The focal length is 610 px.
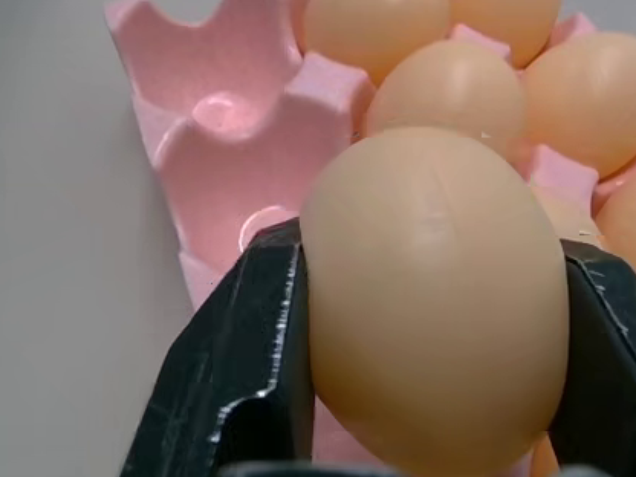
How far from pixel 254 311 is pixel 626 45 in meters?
0.132

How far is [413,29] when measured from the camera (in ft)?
0.501

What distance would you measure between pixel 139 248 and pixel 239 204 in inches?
1.11

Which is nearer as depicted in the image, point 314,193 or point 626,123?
point 314,193

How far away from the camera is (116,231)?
162mm

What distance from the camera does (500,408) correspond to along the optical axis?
73 millimetres

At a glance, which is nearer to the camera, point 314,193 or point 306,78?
point 314,193

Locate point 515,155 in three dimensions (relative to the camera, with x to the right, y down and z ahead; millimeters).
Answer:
(48, -20, 141)

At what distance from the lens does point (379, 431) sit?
0.077 meters

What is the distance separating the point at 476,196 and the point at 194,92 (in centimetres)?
12.4

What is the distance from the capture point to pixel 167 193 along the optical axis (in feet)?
0.451

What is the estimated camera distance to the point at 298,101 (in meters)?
0.149

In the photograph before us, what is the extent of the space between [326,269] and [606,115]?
107 millimetres

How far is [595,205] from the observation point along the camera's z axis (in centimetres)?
14.8

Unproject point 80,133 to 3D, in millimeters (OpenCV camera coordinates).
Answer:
(-66, -29, 174)

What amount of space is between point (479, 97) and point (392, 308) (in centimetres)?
7.9

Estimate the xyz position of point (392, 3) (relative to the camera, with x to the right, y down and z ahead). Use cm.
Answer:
(1.9, -6.0, 15.1)

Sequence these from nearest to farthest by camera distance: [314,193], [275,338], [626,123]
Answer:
[275,338] → [314,193] → [626,123]

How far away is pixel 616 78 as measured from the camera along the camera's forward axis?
0.481ft

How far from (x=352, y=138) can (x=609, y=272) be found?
0.087 meters

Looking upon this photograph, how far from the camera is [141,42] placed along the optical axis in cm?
16.6

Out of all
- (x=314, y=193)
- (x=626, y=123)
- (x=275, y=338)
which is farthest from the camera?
(x=626, y=123)
